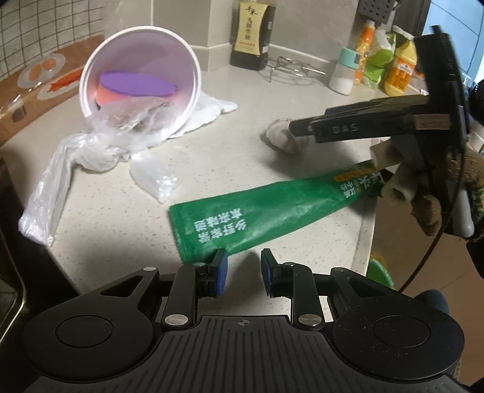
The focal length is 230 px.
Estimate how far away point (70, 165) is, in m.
0.18
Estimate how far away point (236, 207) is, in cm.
18.5
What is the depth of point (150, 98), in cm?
22.4
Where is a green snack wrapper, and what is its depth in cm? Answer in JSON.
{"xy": [236, 221], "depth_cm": 18.0}
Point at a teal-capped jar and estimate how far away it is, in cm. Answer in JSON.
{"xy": [341, 82], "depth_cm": 44.9}
